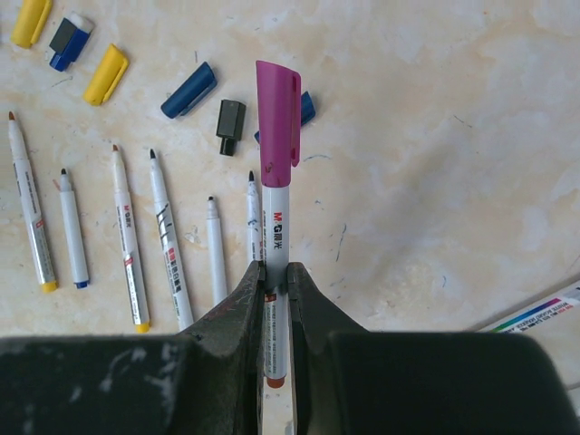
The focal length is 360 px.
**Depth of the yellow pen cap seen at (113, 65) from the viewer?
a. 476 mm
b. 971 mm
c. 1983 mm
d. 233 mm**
d

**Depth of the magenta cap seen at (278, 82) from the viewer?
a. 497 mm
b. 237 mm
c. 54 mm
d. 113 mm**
d

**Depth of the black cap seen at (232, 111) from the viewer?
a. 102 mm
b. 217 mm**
b

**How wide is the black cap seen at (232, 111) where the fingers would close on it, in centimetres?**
1.5 cm

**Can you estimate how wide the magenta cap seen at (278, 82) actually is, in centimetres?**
1.4 cm

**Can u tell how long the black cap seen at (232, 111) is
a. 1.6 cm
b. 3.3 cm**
b

